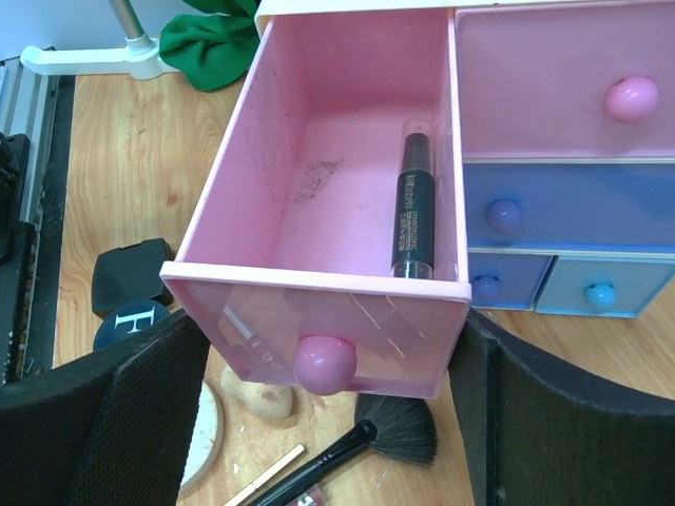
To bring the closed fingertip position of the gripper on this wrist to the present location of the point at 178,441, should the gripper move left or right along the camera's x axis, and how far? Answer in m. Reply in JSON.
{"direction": "left", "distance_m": 0.038}

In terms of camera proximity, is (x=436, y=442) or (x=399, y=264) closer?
(x=399, y=264)

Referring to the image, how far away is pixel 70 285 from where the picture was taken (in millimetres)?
426

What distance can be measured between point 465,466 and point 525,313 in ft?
0.405

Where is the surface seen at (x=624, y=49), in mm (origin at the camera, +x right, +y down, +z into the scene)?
(112, -79, 171)

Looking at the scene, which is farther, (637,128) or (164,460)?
(637,128)

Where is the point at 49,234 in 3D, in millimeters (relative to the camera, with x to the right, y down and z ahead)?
(-299, -19, 475)

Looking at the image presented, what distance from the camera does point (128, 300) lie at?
0.383 meters

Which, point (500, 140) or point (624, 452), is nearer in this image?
point (624, 452)

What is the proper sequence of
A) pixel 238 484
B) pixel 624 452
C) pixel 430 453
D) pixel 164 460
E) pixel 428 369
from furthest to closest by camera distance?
1. pixel 238 484
2. pixel 430 453
3. pixel 428 369
4. pixel 164 460
5. pixel 624 452

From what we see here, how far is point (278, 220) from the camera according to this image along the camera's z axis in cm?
18.9

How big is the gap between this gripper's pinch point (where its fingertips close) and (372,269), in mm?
34

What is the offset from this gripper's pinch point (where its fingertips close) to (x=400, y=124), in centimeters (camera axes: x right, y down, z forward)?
(3.4, -8.2, 7.5)

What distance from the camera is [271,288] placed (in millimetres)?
106

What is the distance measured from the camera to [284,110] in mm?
192

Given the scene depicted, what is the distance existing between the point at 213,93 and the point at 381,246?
464 mm

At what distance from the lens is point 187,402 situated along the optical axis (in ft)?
0.401

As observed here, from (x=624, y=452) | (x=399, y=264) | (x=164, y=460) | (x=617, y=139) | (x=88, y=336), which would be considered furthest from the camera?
(x=88, y=336)

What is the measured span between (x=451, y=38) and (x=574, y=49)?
0.183 ft

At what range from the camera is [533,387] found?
7.7 cm

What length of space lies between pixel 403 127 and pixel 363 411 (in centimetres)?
19.6

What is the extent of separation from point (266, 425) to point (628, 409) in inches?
11.90

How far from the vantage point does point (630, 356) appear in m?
0.317

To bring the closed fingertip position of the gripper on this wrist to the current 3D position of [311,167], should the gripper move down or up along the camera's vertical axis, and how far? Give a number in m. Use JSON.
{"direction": "up", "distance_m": 0.059}

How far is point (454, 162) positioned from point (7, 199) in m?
0.535

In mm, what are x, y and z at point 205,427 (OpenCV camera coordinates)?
(-93, 123, 321)

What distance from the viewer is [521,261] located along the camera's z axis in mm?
299
